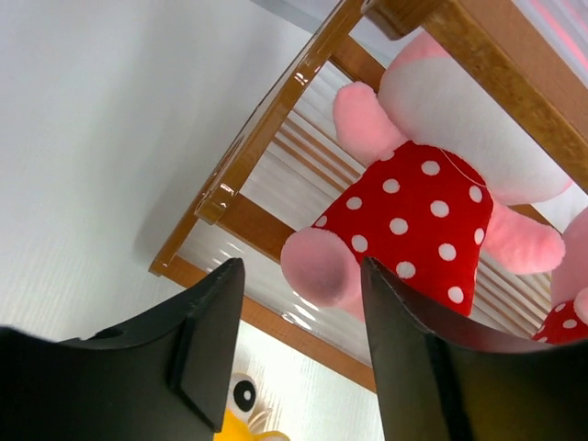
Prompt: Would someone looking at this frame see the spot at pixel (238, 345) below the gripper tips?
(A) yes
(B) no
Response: (A)

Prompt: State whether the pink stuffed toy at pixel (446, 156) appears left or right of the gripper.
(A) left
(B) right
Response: (B)

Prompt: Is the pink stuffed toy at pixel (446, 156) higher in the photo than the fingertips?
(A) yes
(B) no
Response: (A)

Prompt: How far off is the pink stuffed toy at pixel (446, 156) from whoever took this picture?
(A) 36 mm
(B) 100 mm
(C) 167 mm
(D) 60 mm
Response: (C)

